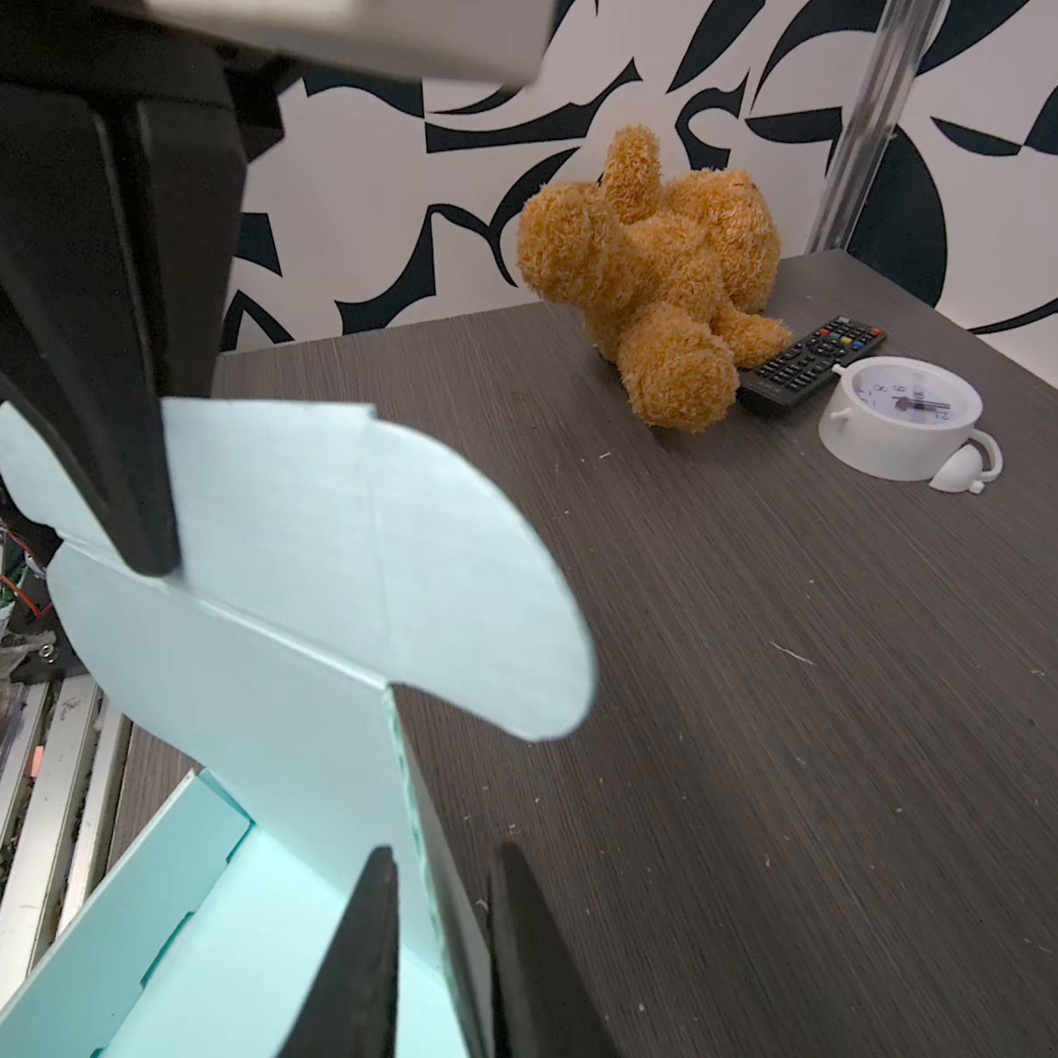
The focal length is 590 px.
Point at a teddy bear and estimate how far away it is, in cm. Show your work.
Pixel: (645, 251)
Edge pixels: (592, 336), (761, 195)
Apparent span = sqrt((761 - 592)^2 + (336 - 195)^2) = 220 px
Real span: about 17.9 cm
Depth = focal length * real span / apparent span = 590 * 17.9 / 220 = 48.0 cm
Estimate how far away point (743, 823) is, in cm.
27.8
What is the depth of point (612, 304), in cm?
46.6
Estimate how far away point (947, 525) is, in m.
0.390
